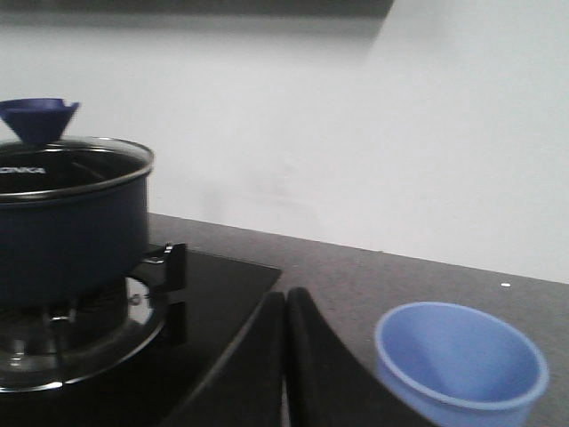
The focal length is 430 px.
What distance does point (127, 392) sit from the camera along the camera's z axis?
0.32m

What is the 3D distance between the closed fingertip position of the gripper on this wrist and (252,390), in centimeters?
4.8

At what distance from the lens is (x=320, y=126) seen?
55.4 cm

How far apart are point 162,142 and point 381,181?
1.022ft

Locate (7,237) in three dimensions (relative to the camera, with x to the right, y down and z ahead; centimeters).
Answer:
(-18.2, 2.1, 28.5)

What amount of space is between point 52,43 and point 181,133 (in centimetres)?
22.3

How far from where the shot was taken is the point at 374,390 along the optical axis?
6.9cm

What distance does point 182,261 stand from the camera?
0.43 metres

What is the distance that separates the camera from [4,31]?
63.2 centimetres

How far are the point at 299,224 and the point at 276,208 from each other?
0.04 meters

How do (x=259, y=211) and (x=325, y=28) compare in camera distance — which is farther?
(x=259, y=211)

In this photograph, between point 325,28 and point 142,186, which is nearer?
point 142,186

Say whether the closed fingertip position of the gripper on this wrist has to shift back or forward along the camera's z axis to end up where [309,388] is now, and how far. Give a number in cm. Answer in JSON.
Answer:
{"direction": "back", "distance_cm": 4.7}

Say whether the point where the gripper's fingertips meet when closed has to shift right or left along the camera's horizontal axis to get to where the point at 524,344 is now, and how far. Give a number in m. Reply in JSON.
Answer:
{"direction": "right", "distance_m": 0.124}

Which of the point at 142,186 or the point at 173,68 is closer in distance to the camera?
the point at 142,186

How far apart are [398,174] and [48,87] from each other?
516 millimetres

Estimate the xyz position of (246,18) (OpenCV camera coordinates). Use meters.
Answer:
(-0.050, -0.226, 0.533)

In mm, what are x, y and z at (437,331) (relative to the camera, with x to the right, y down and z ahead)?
(93, 78, 270)

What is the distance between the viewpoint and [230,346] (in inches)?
15.03

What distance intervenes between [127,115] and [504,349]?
55.4 cm

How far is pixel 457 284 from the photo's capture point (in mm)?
507

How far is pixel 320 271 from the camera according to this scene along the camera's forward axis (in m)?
0.52

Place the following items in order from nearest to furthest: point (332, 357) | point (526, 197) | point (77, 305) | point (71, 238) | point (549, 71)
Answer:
point (332, 357)
point (71, 238)
point (77, 305)
point (549, 71)
point (526, 197)

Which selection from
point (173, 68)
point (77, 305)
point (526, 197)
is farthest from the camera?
point (173, 68)

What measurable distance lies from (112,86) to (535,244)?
0.59 meters

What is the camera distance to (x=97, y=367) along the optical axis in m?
0.34

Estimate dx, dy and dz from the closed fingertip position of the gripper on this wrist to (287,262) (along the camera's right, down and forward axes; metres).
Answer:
(-0.001, 0.041, 0.420)
